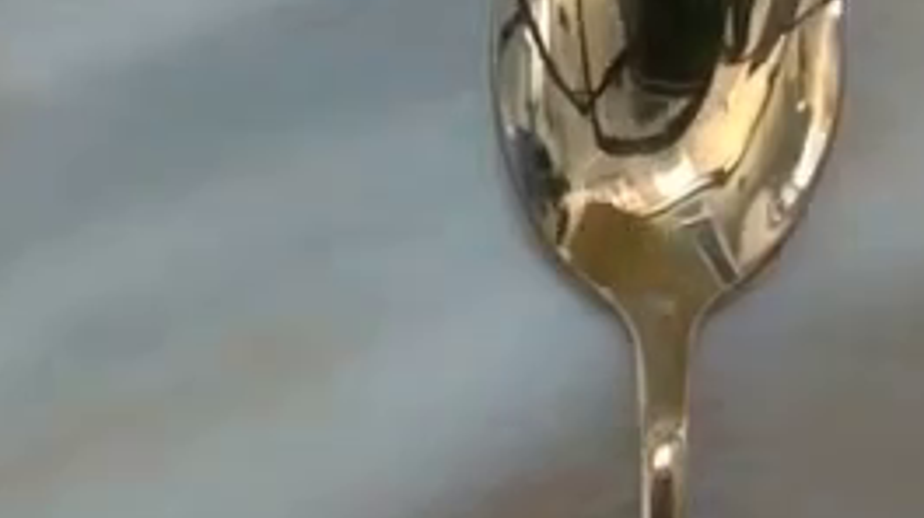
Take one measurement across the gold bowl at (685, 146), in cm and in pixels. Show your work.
True size ≈ 3.3 cm
Endpoints: (502, 140), (828, 152)
Size in pixels = √((828 − 502)² + (152 − 140)²) = 326 px
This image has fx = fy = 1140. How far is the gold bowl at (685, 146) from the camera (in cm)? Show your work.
Distance from the camera = focal length × true size ÷ size in pixels = 1140 × 3.3 ÷ 326 = 11.5 cm
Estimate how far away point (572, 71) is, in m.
0.112
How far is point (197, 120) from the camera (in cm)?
12.1
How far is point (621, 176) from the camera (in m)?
0.112
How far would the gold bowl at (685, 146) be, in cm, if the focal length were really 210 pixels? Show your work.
Distance from the camera = focal length × true size ÷ size in pixels = 210 × 3.3 ÷ 326 = 2.1 cm
